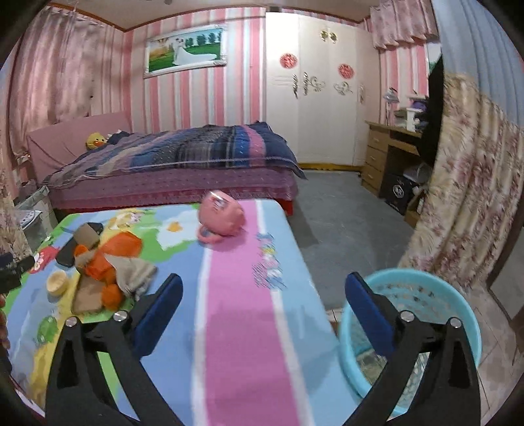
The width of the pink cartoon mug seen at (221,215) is 9.1 centimeters.
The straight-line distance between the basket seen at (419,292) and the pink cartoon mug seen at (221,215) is 39.4 centimeters.
